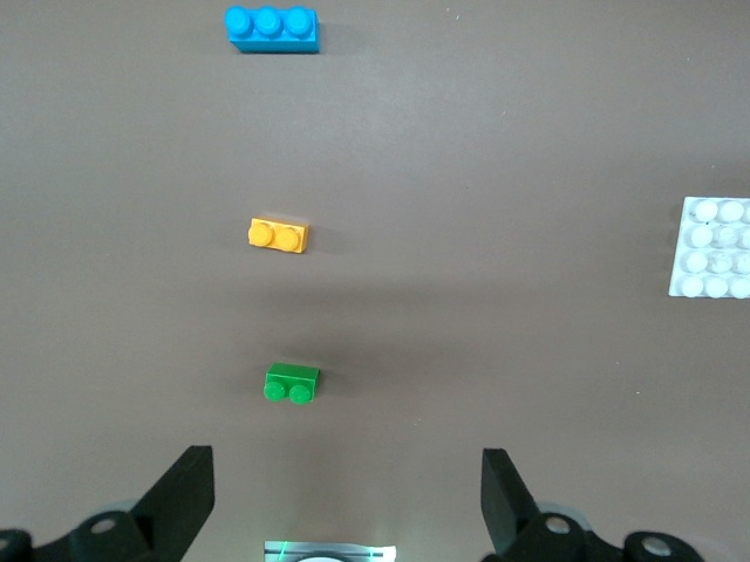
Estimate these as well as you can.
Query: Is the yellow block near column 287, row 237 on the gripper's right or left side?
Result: left
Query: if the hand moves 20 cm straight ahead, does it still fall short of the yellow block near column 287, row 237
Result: yes
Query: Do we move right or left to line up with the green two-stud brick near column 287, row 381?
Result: left
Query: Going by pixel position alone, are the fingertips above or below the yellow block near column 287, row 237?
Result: below
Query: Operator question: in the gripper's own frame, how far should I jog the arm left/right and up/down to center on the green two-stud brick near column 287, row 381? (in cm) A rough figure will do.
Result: 11 to the left / 9 down
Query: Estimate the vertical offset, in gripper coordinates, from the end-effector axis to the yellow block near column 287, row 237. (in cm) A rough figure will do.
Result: 9 up
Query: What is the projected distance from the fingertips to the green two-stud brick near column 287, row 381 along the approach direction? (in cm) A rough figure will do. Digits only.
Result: 40
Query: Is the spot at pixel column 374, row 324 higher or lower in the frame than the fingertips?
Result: higher
